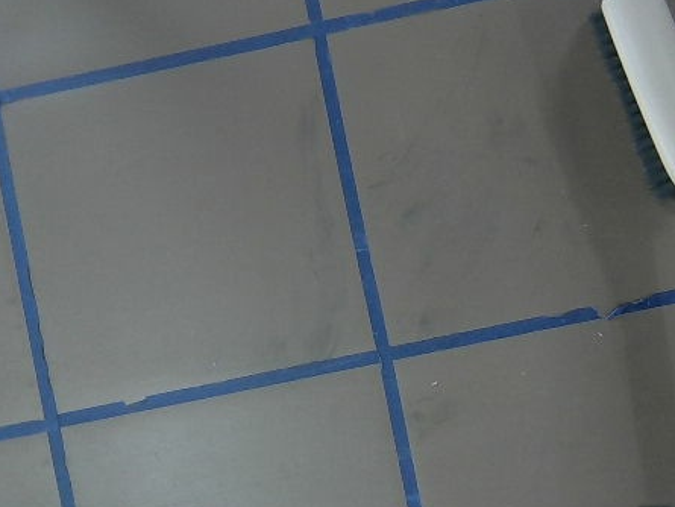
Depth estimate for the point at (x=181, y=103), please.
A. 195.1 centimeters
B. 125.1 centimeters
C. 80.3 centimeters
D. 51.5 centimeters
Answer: D
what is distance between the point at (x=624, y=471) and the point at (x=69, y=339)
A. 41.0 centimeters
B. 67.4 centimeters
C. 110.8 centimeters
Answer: A
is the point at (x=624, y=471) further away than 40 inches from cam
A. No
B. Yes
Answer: A
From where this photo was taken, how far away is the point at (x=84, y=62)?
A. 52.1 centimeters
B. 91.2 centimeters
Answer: A
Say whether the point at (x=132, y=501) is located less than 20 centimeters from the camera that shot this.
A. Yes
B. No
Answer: B
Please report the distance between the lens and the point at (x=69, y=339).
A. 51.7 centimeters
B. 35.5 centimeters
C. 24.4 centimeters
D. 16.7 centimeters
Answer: A
